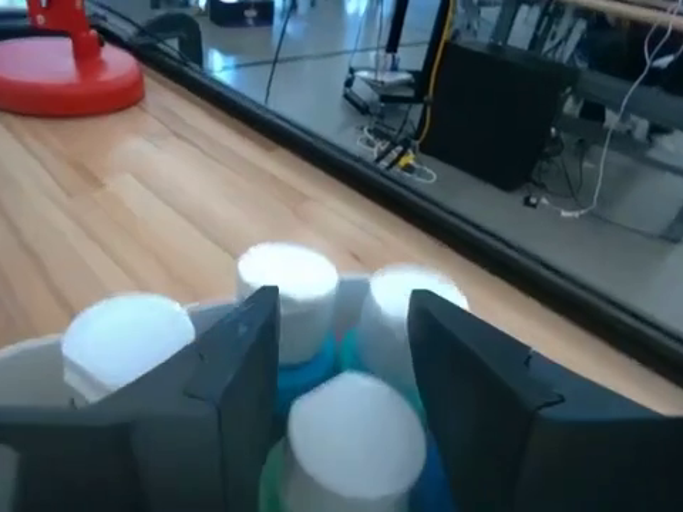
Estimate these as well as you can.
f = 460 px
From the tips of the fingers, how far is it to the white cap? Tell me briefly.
roughly 2.7 centimeters
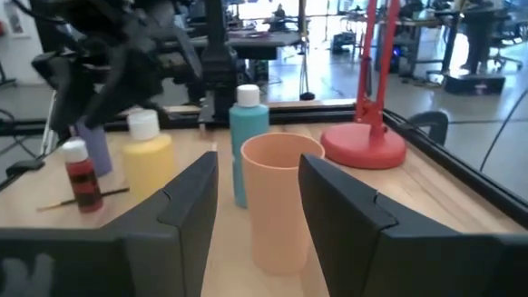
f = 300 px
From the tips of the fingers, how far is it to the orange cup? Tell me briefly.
roughly 15.2 centimeters
